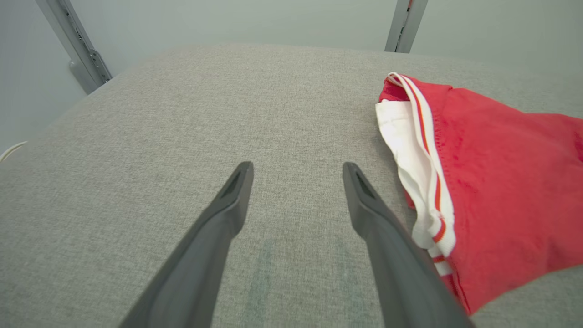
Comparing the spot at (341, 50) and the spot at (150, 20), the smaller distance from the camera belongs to the spot at (341, 50).
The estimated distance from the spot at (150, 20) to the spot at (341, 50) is 61 cm.
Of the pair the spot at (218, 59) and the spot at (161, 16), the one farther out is the spot at (161, 16).
